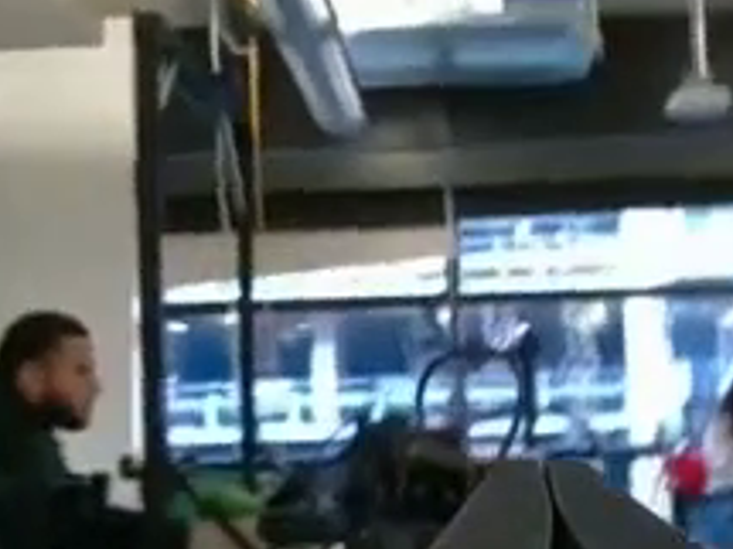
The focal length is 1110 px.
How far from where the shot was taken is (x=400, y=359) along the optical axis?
4.448m

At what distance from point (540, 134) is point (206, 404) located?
172.1 centimetres

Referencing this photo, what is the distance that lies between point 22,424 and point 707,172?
3.117 meters

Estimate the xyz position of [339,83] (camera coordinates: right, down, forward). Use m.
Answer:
(-0.088, -0.695, 4.140)

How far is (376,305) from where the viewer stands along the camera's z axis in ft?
14.747

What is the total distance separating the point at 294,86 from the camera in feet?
15.308

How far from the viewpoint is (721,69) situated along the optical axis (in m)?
4.428

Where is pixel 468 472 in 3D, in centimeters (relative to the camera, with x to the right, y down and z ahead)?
(6.5, 12.3, 68.0)

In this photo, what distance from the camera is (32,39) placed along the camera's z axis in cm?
410.0

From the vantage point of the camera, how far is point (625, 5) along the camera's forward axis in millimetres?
4431

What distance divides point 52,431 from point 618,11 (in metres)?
3.153

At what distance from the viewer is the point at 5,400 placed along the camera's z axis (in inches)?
83.75

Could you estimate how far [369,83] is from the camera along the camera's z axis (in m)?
4.582

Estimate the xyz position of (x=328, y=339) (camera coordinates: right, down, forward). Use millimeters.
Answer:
(-139, 264, 4492)

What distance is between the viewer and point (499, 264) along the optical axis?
14.715 ft

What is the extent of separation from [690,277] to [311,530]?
9.623 ft
